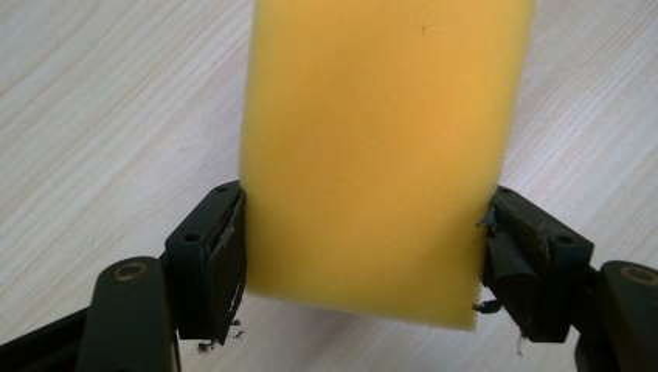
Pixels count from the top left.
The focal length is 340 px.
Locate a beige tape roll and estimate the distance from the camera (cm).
no beige tape roll visible

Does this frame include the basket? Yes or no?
no

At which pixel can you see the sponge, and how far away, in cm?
(379, 148), 8.4 centimetres

